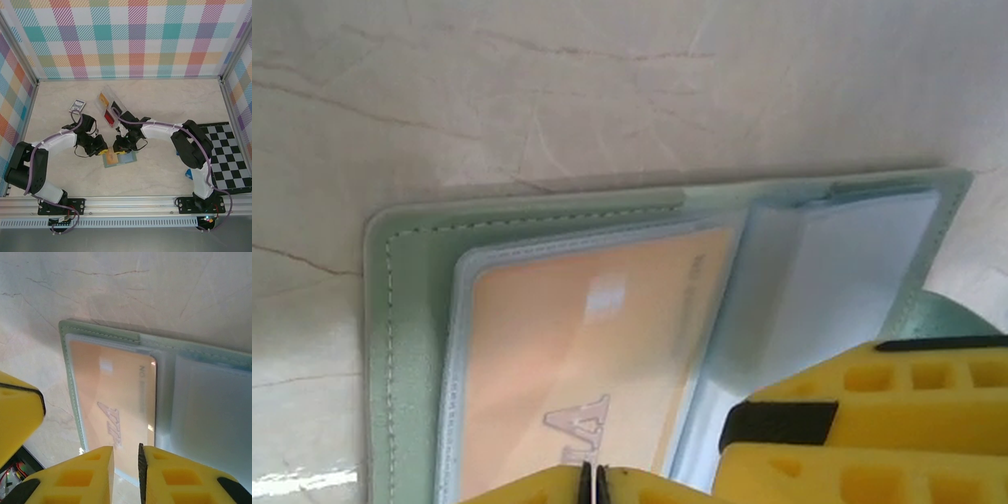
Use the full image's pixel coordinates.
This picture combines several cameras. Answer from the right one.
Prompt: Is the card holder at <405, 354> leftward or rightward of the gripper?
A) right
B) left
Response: B

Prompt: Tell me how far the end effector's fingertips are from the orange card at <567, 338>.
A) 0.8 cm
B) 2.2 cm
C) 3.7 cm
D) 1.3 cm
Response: C

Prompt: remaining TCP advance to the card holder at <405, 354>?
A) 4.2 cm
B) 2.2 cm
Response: B

